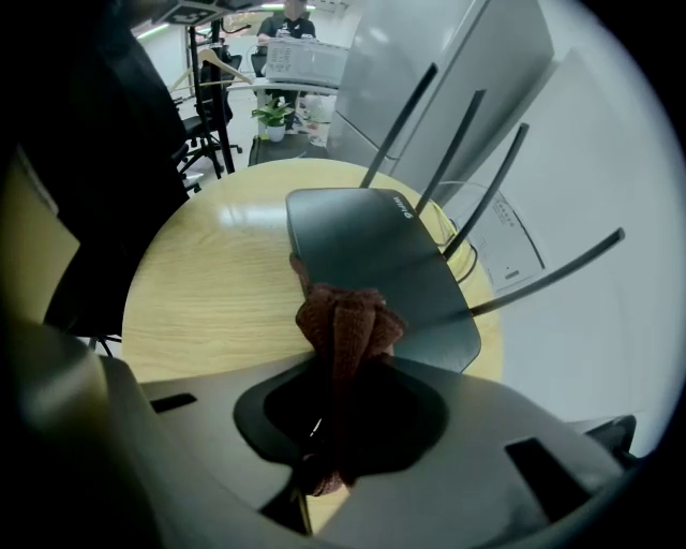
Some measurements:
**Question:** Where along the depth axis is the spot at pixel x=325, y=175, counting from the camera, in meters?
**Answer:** 0.282 m.

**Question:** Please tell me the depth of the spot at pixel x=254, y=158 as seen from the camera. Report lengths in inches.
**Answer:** 22.9 in.

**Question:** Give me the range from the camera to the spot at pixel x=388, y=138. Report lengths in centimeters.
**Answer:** 16.4 cm.

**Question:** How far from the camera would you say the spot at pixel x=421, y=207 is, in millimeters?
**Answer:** 226 mm.

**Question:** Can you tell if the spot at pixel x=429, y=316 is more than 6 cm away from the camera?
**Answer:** Yes.

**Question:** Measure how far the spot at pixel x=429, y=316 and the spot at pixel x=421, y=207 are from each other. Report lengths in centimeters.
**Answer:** 16.4 cm.

